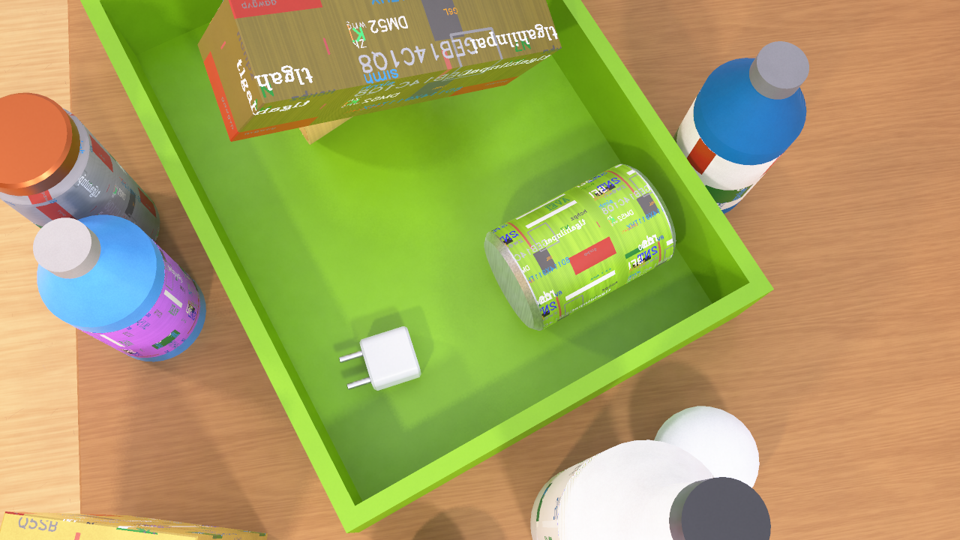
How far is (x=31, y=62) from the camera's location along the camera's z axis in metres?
1.461

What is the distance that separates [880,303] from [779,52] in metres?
0.230

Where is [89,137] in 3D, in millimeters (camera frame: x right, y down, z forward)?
(-225, -76, 505)

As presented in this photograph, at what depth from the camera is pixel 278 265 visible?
61.9 centimetres

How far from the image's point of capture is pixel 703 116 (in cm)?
54.0

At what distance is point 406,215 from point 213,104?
16.9 centimetres

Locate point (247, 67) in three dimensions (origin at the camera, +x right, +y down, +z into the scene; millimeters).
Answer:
(-123, -107, 465)

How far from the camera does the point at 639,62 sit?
678 mm

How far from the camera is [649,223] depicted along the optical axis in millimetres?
563

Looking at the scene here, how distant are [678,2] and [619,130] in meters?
0.144

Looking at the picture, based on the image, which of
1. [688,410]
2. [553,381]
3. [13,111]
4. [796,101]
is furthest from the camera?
[553,381]

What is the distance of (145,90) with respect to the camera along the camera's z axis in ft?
1.899

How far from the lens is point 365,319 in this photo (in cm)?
61.1

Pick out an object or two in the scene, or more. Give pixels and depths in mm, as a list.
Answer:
- jar (63, 168): 481 mm

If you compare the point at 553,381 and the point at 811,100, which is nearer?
the point at 553,381

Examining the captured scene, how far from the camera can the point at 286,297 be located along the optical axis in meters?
0.613

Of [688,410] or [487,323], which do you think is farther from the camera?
[487,323]

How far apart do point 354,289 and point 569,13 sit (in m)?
0.243
